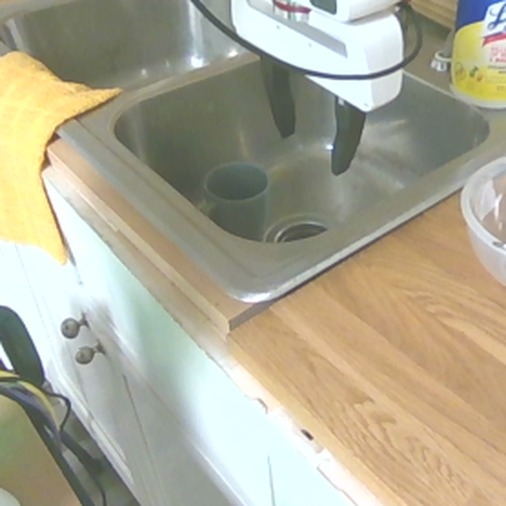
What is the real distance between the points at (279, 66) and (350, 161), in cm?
11.3
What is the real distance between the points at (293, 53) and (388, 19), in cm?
10.8
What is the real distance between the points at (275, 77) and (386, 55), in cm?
15.8
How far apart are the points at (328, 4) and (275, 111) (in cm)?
19.1
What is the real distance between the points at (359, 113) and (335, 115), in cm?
2.1
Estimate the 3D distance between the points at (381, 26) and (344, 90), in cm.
6.7
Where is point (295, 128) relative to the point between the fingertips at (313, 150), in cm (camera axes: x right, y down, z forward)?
-2.0, -2.4, 2.5
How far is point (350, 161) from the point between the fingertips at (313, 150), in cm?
5.1
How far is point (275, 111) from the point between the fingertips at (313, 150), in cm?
5.5
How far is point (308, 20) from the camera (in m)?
0.60
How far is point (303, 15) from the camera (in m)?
0.59
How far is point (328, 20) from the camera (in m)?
0.56
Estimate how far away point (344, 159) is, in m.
0.67
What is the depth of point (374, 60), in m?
0.56
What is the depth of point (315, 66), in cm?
61.6
